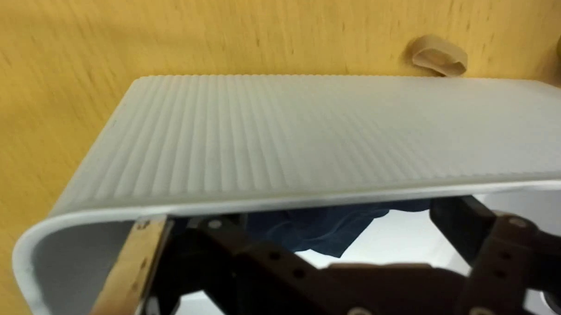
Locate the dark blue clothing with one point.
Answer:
[309, 227]

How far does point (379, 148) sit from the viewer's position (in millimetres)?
157

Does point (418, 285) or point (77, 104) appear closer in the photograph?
point (418, 285)

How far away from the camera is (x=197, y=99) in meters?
0.20

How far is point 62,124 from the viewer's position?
0.850 feet

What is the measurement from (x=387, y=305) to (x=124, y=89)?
0.24 meters

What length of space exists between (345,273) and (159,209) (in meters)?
0.06

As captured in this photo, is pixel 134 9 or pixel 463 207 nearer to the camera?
pixel 463 207

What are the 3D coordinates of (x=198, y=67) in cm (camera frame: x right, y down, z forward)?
(-6.1, -6.7, 25.1)

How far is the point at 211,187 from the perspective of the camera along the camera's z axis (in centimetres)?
12.4

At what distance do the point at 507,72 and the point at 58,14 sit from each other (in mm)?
347

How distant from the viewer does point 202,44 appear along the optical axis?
9.53 inches

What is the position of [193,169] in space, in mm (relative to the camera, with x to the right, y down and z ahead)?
(-34, 5, 134)

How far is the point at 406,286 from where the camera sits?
0.294ft

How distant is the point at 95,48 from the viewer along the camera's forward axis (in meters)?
0.23

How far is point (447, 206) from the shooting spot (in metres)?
0.15

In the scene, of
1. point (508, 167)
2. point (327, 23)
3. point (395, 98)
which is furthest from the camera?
point (327, 23)

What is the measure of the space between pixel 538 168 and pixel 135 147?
176 mm
